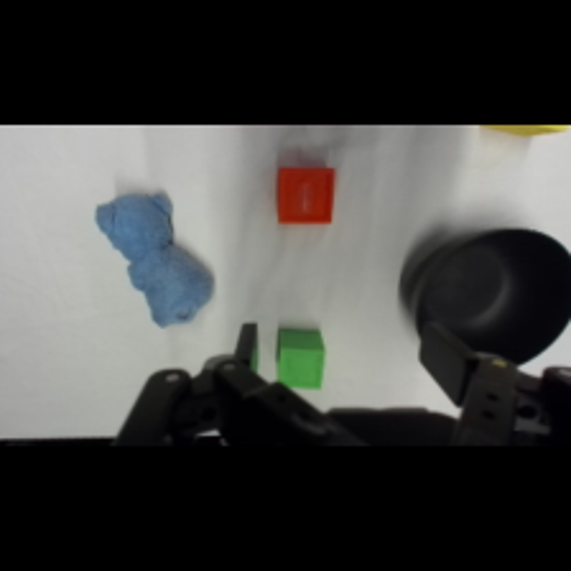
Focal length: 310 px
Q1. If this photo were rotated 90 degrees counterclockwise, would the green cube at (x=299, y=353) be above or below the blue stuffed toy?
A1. above

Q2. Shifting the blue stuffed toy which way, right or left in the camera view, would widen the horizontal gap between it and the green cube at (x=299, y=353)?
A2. left

